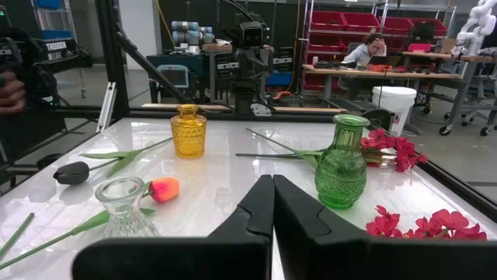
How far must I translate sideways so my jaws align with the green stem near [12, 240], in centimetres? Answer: 28.7 centimetres to the left
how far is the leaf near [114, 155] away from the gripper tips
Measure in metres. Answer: 0.439 metres
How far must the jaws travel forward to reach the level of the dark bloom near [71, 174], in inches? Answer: 9.5 inches
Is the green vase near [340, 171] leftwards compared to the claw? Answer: No
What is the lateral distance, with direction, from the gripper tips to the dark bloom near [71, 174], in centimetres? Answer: 28.5 centimetres to the left
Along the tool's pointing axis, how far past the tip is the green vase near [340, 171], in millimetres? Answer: 214 millimetres
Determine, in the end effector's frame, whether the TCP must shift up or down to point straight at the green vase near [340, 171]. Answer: Down
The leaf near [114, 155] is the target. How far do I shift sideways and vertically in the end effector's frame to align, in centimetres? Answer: 26.2 centimetres to the left and 13.1 centimetres down
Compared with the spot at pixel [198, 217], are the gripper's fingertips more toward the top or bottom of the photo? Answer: Top
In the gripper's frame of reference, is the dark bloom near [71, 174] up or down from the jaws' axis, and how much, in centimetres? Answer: 12.6 centimetres down
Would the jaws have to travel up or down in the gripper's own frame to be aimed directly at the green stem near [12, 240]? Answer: Down
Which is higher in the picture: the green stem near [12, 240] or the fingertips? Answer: The fingertips
